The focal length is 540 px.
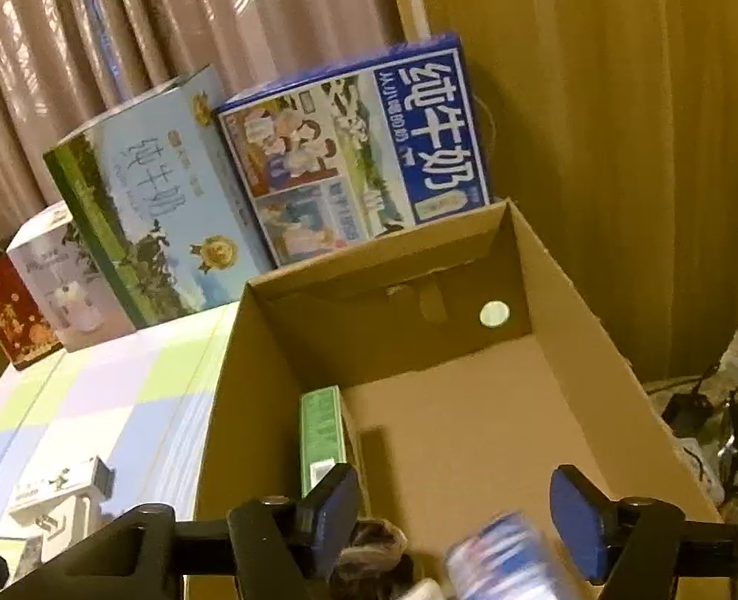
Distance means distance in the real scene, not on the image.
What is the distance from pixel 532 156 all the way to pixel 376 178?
0.219 m

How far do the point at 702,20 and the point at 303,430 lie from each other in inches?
26.91

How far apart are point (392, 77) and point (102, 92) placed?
1.204 metres

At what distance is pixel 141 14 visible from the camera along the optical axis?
1282 mm

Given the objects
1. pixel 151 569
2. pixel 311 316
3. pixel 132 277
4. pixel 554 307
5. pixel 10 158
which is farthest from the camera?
pixel 10 158

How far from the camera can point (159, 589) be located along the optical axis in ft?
0.211

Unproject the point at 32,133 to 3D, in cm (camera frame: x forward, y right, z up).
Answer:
(143.6, -105.5, 52.5)

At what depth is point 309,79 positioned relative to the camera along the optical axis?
0.559 m

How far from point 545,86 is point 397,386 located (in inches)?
16.68

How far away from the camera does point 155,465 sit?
0.480 m

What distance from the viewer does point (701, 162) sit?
670mm

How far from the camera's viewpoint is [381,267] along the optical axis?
41.7 cm

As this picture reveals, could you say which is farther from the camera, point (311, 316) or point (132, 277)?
point (132, 277)

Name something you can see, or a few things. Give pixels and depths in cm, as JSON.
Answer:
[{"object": "box", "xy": [611, 350], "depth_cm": 24.4}]

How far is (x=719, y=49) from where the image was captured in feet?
1.900

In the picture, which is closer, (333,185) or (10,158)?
(333,185)

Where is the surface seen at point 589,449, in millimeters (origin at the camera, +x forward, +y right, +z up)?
(349, 150, -102)

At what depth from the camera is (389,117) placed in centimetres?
56.8
